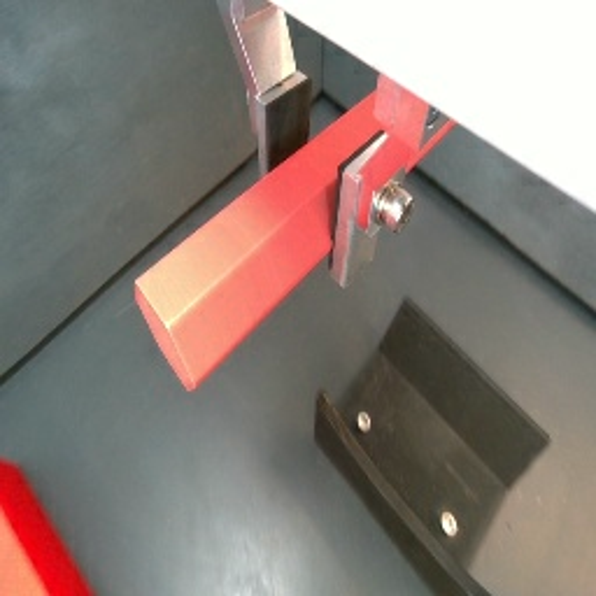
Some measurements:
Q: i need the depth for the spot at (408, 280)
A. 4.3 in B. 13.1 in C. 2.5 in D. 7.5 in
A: B
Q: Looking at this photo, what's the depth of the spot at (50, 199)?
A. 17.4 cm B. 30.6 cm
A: B
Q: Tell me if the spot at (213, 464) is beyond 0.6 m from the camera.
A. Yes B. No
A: B
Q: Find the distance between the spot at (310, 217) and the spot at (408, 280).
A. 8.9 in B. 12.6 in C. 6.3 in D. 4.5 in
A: A
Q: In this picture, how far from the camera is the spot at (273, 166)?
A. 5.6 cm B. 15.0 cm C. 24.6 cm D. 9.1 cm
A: B
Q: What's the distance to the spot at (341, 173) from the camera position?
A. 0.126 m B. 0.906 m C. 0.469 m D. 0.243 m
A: A
